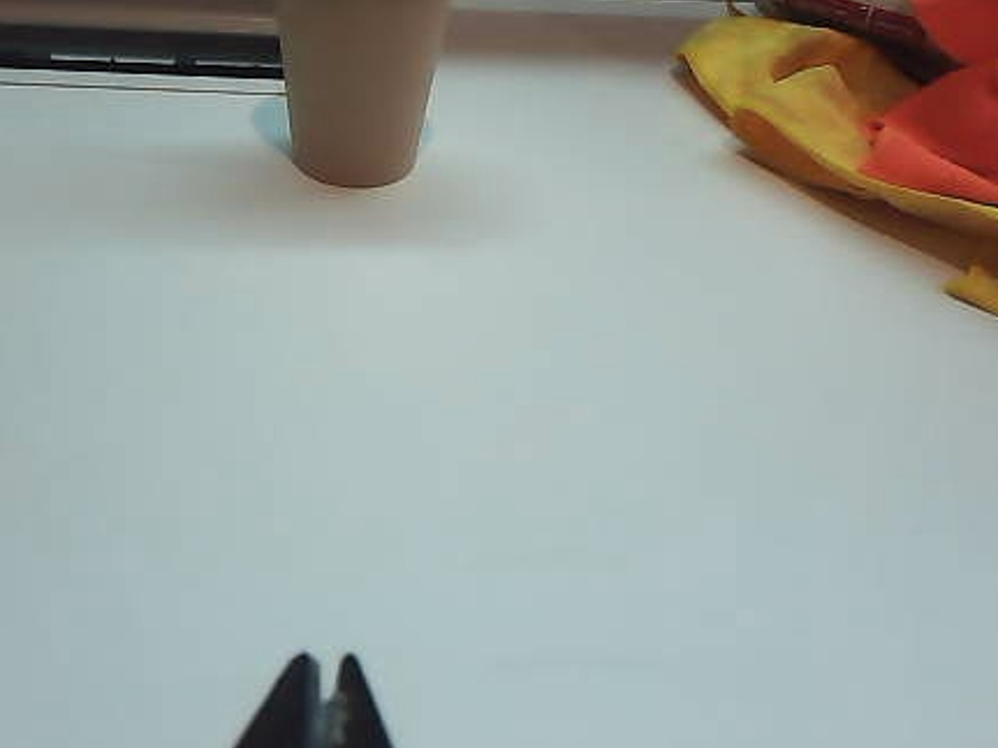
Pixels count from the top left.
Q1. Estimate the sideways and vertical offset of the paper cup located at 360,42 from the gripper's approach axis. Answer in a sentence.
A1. Go 0.7 in left and 2.0 in down.

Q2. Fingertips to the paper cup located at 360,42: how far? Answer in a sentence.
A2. It measures 12.5 in.

